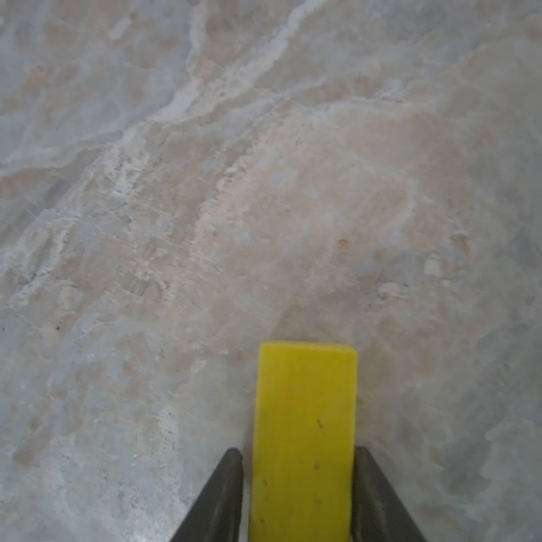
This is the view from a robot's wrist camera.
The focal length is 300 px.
Tell me if the tool tip is pointed at the yellow block at (x=304, y=399) with no more than 4 centimeters of miss. Answer yes or no.
Yes
